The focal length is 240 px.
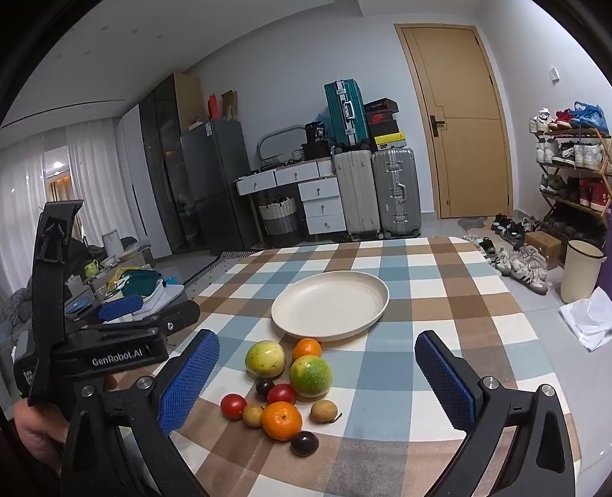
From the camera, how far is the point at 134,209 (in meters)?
2.90

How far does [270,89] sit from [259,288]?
249.0cm

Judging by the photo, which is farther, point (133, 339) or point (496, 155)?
point (496, 155)

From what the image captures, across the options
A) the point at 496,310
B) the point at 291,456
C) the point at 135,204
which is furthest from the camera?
the point at 135,204

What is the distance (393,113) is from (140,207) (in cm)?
340.9

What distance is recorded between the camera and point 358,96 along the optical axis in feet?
5.48

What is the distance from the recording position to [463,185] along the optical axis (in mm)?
1951

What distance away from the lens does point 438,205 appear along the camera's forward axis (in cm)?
212.2

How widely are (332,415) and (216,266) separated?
7.305 feet

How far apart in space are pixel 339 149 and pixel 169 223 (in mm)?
2340

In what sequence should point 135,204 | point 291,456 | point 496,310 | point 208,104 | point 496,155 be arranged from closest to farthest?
point 291,456 < point 496,310 < point 496,155 < point 208,104 < point 135,204

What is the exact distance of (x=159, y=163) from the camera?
2.50 meters

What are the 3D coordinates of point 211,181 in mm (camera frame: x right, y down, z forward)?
(-960, -696, 2237)

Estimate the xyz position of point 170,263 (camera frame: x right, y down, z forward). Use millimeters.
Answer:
(-1818, 164, 2832)

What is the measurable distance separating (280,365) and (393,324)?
0.573ft

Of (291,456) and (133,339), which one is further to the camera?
(291,456)

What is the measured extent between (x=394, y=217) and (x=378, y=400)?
1792 mm

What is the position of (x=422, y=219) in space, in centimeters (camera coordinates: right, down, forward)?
(117.4, -31.0, 221.2)

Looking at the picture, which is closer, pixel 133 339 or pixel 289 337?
pixel 133 339

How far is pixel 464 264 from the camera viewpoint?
0.43 metres

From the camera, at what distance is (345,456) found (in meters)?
0.15

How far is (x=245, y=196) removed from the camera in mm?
2383

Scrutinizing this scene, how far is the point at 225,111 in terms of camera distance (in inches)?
93.13
